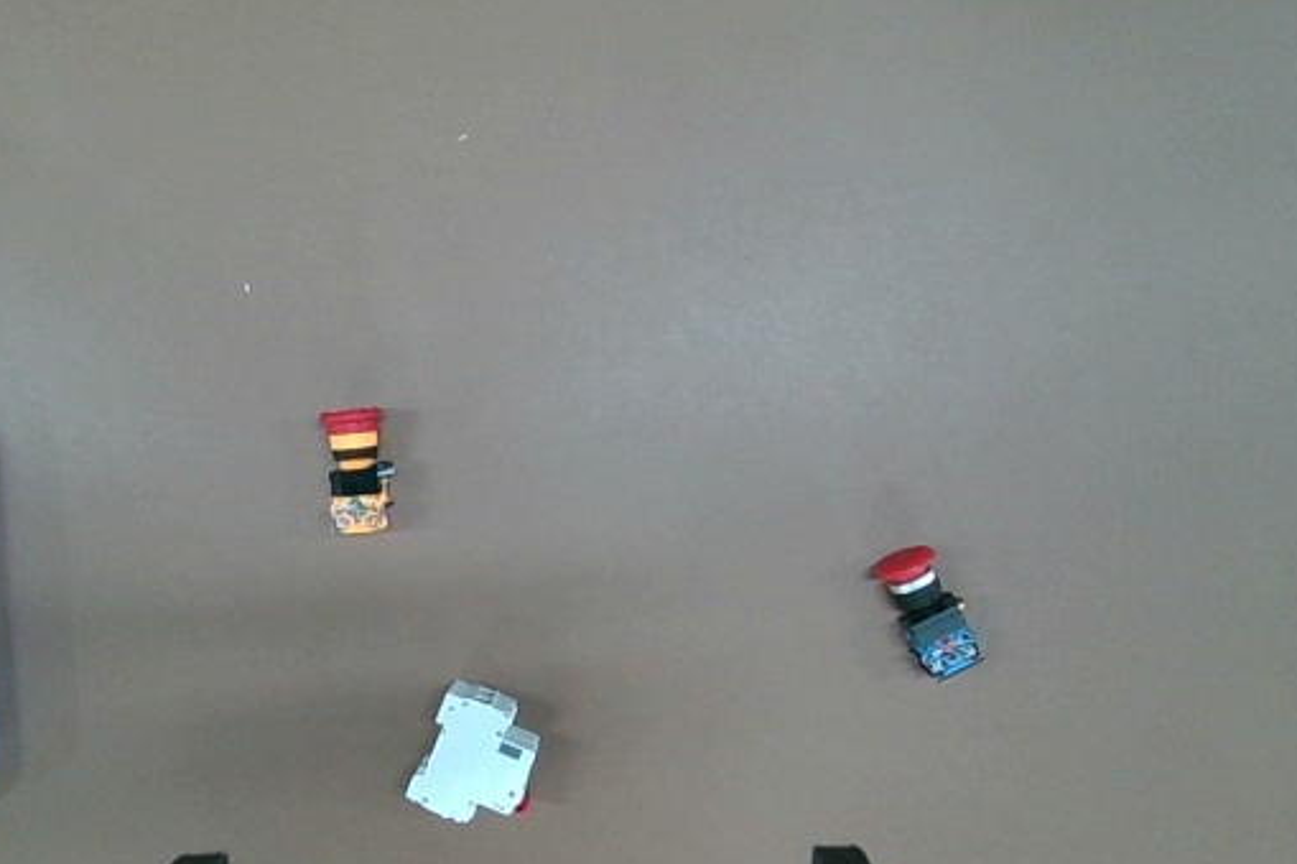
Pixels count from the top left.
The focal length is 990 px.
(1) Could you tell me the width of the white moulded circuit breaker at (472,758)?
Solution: 0.062 m
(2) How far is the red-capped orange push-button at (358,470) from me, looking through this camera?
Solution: 0.609 m
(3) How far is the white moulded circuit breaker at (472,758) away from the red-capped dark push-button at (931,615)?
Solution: 0.296 m
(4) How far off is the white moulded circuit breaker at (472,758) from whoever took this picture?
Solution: 0.613 m
